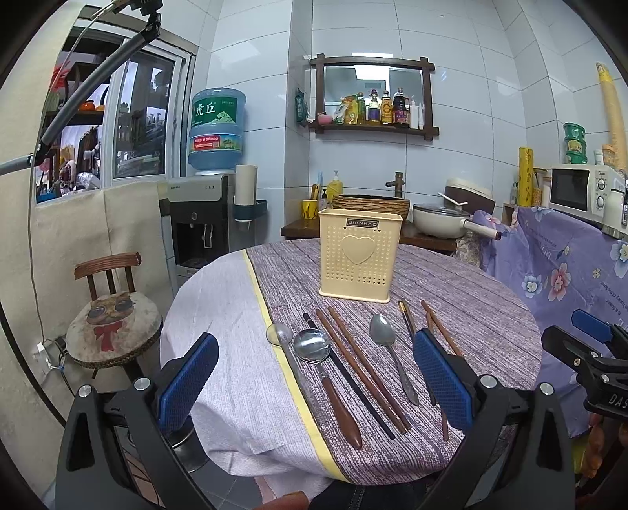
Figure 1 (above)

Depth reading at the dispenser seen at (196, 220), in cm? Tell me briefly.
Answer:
Depth: 93.0 cm.
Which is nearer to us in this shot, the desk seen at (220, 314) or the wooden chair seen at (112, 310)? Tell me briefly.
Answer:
The desk is nearer the lens.
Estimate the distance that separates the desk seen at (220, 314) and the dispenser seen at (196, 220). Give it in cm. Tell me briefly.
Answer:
Best guess: 71.3 cm.
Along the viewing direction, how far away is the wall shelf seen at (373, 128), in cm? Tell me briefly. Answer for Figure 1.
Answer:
Close to 118.4 cm.
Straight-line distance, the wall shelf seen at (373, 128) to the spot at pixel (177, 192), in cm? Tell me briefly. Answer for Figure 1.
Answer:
Around 108.0 cm.
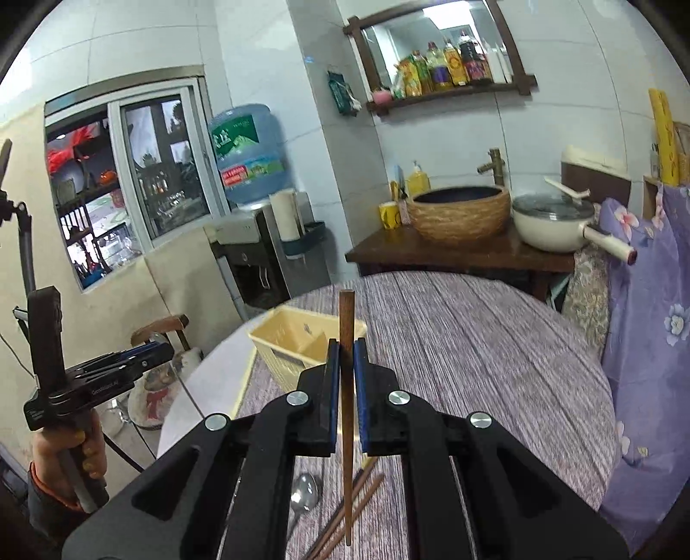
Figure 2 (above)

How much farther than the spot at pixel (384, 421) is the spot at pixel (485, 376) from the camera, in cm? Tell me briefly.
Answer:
It's 27.0 cm deeper.
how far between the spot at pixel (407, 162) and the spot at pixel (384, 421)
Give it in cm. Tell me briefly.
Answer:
125.0 cm
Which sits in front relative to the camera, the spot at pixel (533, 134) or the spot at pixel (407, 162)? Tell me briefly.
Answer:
It's the spot at pixel (533, 134).
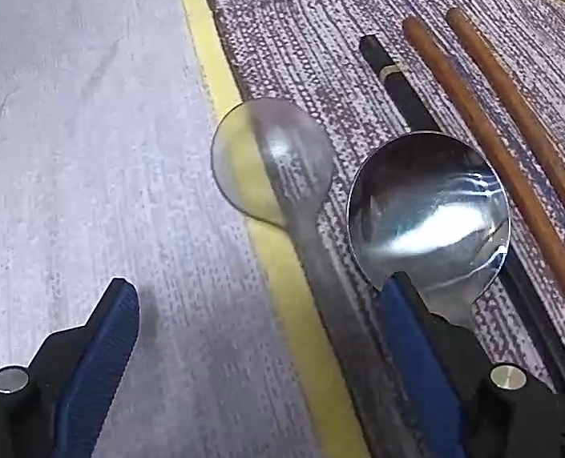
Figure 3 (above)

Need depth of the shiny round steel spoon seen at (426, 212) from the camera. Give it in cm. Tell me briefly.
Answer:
That's 12.2 cm.
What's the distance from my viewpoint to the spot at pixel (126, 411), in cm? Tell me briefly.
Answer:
Depth: 11.6 cm.
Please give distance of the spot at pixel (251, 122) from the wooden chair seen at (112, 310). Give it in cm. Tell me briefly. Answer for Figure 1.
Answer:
Estimated: 101.4 cm.
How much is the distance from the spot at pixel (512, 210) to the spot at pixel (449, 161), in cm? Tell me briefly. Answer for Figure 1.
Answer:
Approximately 50.3 cm.
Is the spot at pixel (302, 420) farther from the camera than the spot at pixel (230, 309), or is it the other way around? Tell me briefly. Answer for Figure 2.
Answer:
The spot at pixel (230, 309) is the more distant one.
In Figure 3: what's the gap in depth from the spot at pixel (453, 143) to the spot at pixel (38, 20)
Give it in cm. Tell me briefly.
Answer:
The spot at pixel (38, 20) sits 6.9 cm further back.
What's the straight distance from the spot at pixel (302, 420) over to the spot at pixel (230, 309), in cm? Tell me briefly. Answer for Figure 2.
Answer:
Best guess: 119.8 cm.
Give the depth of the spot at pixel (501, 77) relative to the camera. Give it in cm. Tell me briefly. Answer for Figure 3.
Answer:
Somewhere near 16.9 cm.
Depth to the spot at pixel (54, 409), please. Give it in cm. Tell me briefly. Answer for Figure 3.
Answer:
Depth: 7.0 cm.
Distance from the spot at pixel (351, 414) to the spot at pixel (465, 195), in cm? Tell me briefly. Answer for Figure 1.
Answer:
Just about 119.6 cm.
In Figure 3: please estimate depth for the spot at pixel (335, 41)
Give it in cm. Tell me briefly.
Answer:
It's about 18.6 cm away.
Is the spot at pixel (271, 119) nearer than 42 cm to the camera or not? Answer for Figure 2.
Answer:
no
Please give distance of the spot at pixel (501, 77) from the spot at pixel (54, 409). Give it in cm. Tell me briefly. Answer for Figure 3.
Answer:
About 17.8 cm apart.
